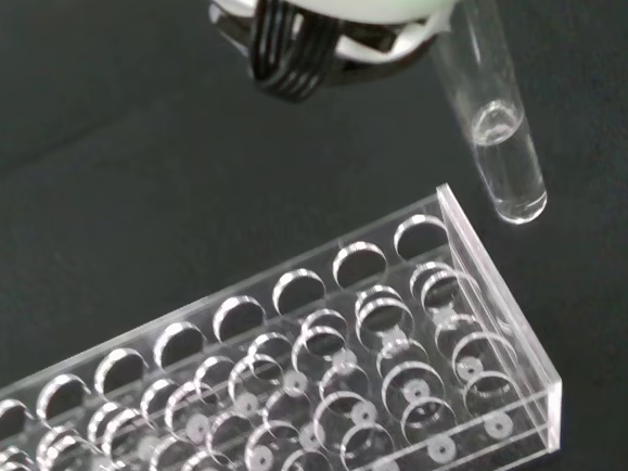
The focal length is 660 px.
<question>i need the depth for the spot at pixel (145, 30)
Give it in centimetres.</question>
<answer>47.2 cm</answer>
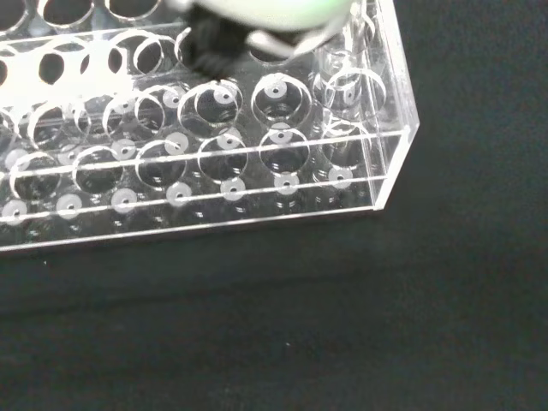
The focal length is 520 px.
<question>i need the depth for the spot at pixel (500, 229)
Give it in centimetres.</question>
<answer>22.6 cm</answer>
